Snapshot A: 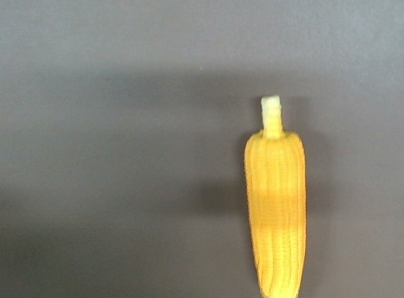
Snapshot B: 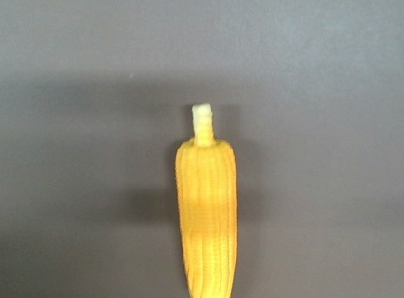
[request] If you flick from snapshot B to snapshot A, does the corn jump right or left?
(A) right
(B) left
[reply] A
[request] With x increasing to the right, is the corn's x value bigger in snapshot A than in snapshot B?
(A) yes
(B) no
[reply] A
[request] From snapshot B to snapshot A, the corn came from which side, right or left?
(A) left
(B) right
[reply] A
